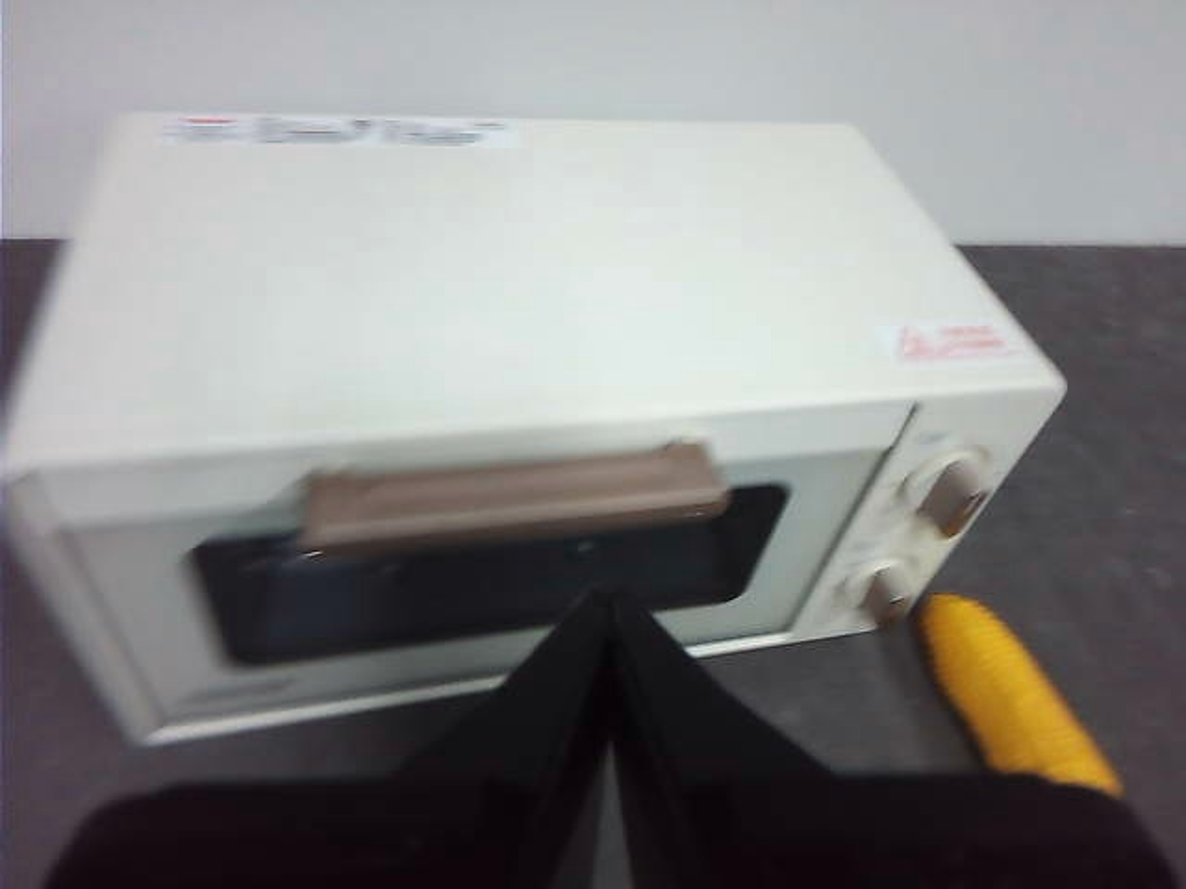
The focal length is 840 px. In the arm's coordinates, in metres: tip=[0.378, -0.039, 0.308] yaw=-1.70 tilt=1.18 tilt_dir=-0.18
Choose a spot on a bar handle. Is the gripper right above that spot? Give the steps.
Bar handle: pixel (510, 497)
Where the gripper would land: (561, 868)
Error right in the picture ~ -0.021 m
Error up in the picture ~ 0.111 m
Picture right, in the arm's axes = (cos(yaw), sin(yaw)) = (cos(-1.70), sin(-1.70)) = (-0.129, -0.992)
Picture up, in the arm's axes = (-sin(yaw), cos(yaw)) = (0.992, -0.129)
Move = error right * picture right + error up * picture up = -0.021 * (-0.129, -0.992) + 0.111 * (0.992, -0.129) = (0.113, 0.007) m
New position = tip + move = (0.378, -0.039) + (0.113, 0.007) = (0.491, -0.032) m
Distance to move = sqrt(0.113**2 + 0.007**2) = 0.113 m
Lined up (within 0.02 m)? 0.113 >= 0.02, so no
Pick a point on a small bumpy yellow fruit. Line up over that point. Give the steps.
Small bumpy yellow fruit: pixel (1010, 689)
Where the gripper would land: (561, 868)
Error right in the picture ~ 0.236 m
Error up in the picture ~ 0.157 m
Picture right, in the arm's axes = (cos(yaw), sin(yaw)) = (cos(-1.70), sin(-1.70)) = (-0.129, -0.992)
Picture up, in the arm's axes = (-sin(yaw), cos(yaw)) = (0.992, -0.129)
Move = error right * picture right + error up * picture up = 0.236 * (-0.129, -0.992) + 0.157 * (0.992, -0.129) = (0.125, -0.254) m
New position = tip + move = (0.378, -0.039) + (0.125, -0.254) = (0.503, -0.293) m
Distance to move = sqrt(0.125**2 + (-0.254)**2) = 0.283 m
Lined up to begin with (within 0.02 m)? 0.283 >= 0.02, so no
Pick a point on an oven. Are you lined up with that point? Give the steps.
Oven: pixel (517, 315)
Where the gripper would land: (561, 868)
Error right in the picture ~ -0.025 m
Error up in the picture ~ 0.189 m
Picture right, in the arm's axes = (cos(yaw), sin(yaw)) = (cos(-1.70), sin(-1.70)) = (-0.129, -0.992)
Picture up, in the arm's axes = (-sin(yaw), cos(yaw)) = (0.992, -0.129)
Move = error right * picture right + error up * picture up = -0.025 * (-0.129, -0.992) + 0.189 * (0.992, -0.129) = (0.191, 0.000) m
New position = tip + move = (0.378, -0.039) + (0.191, 0.000) = (0.569, -0.039) m
Distance to move = sqrt(0.191**2 + 0.000**2) = 0.191 m
Lined up (within 0.02 m)? 0.191 >= 0.02, so no
